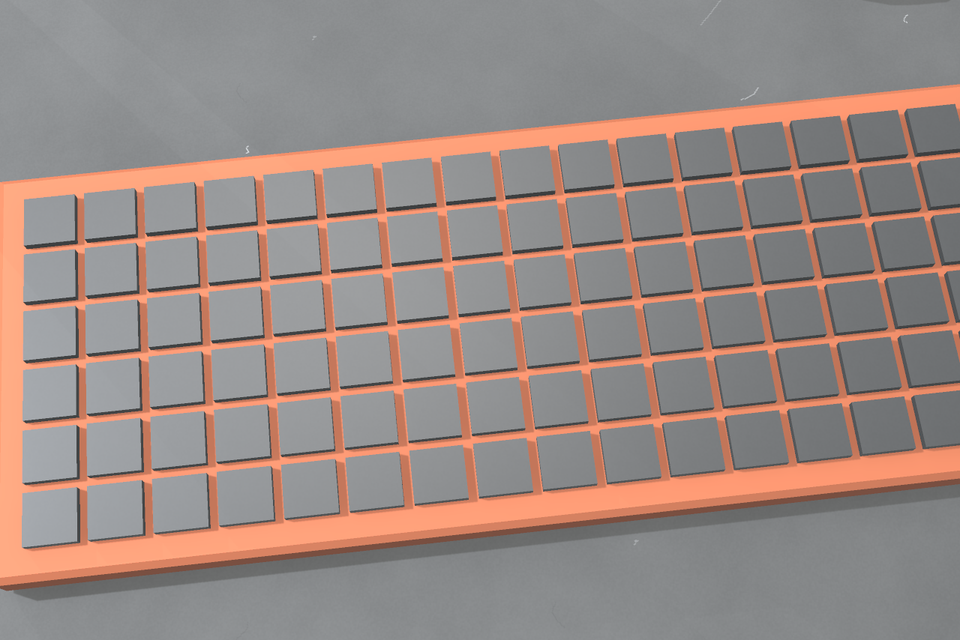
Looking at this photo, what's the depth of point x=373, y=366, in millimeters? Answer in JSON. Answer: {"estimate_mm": 388}
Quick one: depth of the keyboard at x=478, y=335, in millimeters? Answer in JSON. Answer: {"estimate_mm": 391}
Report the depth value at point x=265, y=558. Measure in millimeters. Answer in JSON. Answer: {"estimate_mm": 378}
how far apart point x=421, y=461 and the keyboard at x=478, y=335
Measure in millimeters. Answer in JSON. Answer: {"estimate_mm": 43}
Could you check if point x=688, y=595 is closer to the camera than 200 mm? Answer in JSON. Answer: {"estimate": false}
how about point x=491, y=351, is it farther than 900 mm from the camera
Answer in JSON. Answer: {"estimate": false}
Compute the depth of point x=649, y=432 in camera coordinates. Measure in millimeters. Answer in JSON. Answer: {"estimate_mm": 381}
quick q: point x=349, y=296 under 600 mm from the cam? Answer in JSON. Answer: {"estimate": true}
